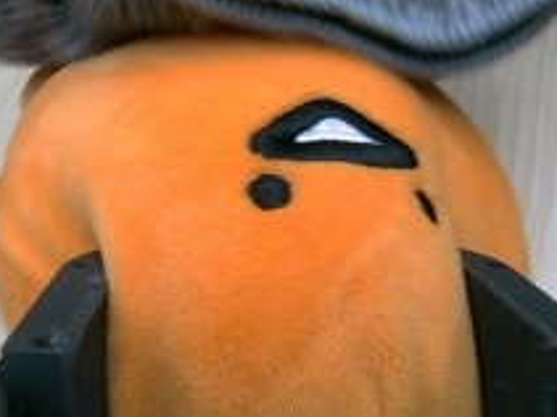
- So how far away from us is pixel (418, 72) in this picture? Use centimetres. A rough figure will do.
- 12 centimetres
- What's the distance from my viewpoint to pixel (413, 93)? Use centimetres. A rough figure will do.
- 12 centimetres
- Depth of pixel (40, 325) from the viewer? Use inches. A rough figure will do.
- 3 inches
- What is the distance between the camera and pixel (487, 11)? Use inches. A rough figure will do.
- 5 inches
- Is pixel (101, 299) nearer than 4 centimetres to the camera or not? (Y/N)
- N
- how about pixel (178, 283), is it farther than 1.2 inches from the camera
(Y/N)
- Y
